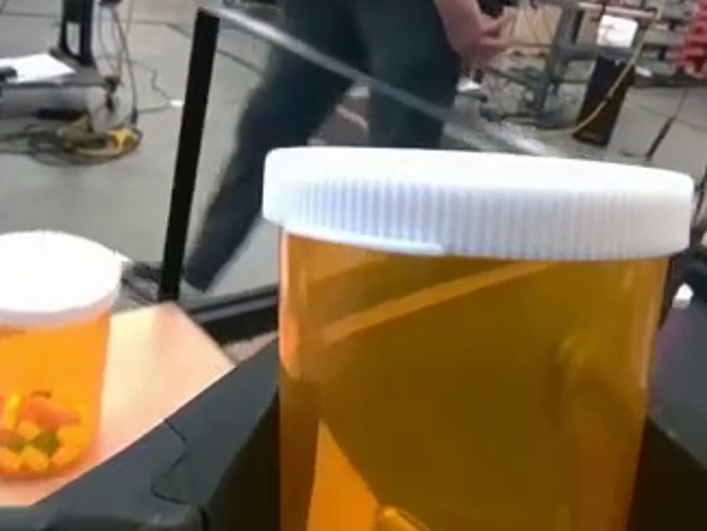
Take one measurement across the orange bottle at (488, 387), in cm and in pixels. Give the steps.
Actual span: about 4.1 cm
Endpoints: (281, 387), (649, 387)
Span in pixels = 649 - 281 = 368 px
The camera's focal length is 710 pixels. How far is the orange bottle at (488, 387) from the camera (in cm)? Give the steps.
Distance from the camera = focal length * actual span / span in pixels = 710 * 4.1 / 368 = 7.9 cm
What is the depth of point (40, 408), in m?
0.210
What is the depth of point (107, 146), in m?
2.773
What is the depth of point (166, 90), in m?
3.578
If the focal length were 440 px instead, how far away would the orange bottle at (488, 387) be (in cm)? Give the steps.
Distance from the camera = focal length * actual span / span in pixels = 440 * 4.1 / 368 = 4.9 cm
